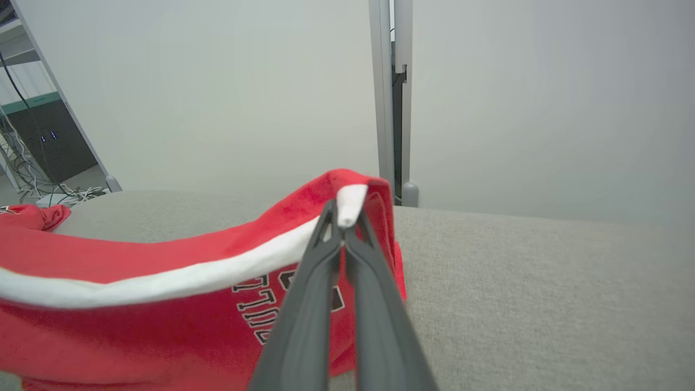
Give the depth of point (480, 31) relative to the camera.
It's 0.455 m away.

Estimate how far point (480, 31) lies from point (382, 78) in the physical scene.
approx 0.187 m

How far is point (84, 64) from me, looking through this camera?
About 0.723 m from the camera.

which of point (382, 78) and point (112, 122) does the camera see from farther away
My answer is point (112, 122).

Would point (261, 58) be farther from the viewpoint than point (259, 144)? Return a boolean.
false

